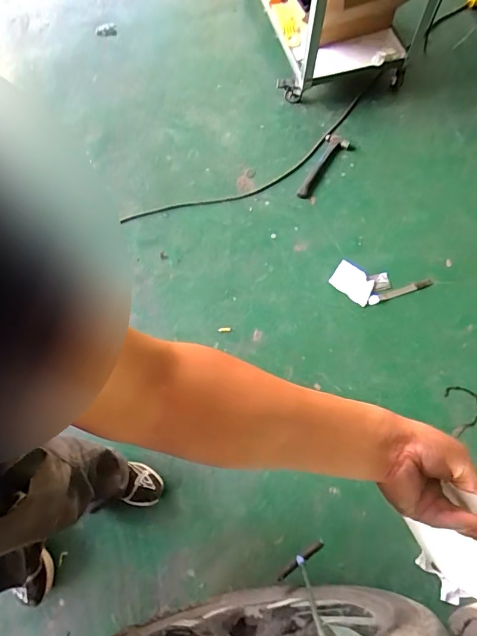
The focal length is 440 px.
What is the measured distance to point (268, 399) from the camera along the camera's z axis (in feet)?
1.282

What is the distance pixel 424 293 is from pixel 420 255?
0.478 ft

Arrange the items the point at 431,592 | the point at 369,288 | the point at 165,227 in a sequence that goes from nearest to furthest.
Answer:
the point at 431,592
the point at 369,288
the point at 165,227

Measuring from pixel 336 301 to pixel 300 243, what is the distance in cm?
25.2

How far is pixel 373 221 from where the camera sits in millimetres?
1628

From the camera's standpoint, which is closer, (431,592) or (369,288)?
(431,592)

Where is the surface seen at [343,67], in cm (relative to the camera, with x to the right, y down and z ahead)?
(48.3, -115.0, 201.0)

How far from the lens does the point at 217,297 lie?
5.222 feet

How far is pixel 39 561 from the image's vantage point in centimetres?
120.8

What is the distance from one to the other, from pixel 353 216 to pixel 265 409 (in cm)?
141.0

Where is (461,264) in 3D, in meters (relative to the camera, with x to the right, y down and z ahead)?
(0.786, -0.191, 1.547)

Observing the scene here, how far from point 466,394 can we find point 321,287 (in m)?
0.573

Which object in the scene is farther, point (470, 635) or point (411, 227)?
point (411, 227)

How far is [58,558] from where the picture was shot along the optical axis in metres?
1.253

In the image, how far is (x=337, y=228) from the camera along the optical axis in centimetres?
161.4

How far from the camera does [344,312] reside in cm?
150.2

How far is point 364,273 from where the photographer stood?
1.543 metres

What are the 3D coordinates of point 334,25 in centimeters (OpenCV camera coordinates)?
(39.7, -120.4, 180.7)

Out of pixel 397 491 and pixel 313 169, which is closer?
pixel 397 491

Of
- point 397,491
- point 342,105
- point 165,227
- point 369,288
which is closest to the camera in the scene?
point 397,491

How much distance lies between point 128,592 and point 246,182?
1463mm

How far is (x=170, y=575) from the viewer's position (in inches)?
48.56

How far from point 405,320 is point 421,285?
0.459ft
